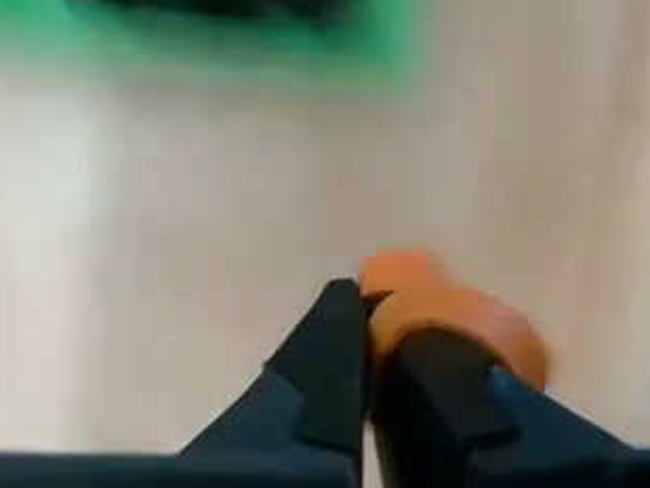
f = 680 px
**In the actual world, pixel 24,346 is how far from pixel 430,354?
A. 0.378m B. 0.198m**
B

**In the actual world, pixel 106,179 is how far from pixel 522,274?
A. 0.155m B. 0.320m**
A

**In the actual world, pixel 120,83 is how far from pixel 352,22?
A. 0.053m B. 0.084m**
B

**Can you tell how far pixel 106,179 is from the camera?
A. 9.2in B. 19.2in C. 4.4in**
A

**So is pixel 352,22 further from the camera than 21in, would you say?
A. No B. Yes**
A

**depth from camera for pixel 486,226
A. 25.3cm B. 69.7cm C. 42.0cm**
A

